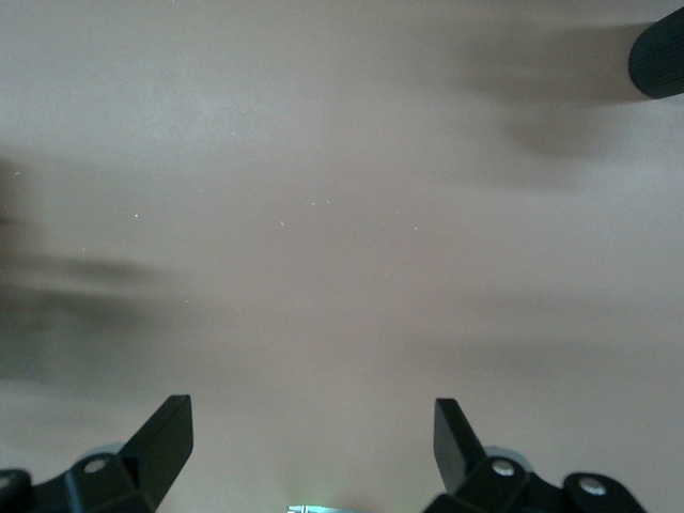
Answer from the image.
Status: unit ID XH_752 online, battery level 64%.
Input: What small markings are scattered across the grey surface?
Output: Small white specks are scattered across the grey surface.
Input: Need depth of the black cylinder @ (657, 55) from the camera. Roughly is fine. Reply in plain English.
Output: From where the picture was taken, the black cylinder @ (657, 55) is about 19 inches away.
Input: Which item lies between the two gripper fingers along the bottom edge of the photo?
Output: A shiny, pale turquoise item, only partly in view, lies between the two gripper fingers at the bottom edge.
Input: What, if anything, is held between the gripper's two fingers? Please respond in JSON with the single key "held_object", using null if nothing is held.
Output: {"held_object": null}
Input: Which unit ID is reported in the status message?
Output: XH_752
